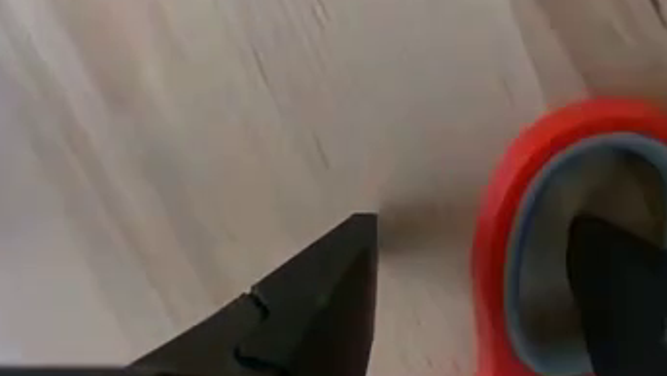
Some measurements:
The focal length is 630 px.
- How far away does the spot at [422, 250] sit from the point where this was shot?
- 11 cm.
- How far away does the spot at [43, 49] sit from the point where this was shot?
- 11 cm.
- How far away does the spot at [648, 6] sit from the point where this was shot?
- 9 cm.
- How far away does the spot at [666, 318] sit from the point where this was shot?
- 7 cm.
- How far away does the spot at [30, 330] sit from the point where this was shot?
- 13 cm.
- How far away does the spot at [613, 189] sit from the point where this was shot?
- 10 cm.
